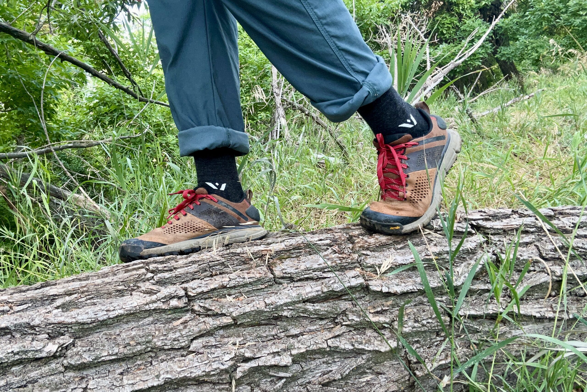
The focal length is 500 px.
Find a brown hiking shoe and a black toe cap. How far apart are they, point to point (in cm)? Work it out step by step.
Brown hiking shoe: pixel (197, 227), depth: about 103.7 cm
Black toe cap: pixel (387, 217), depth: about 95.2 cm
Offset in the image plane: about 37.4 cm
Depth offset = 103.7 - 95.2 = 8.5 cm
Distance = sqrt(offset in the image plane^2 + depth offset^2) = sqrt(37.4^2 + 8.5^2) = 38.4 cm
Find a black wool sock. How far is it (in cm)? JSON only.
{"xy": [393, 116], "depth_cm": 94.9}
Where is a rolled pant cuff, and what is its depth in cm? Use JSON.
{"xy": [361, 96], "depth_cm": 86.9}
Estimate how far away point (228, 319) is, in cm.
83.2
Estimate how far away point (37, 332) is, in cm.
78.7
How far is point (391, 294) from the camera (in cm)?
87.6
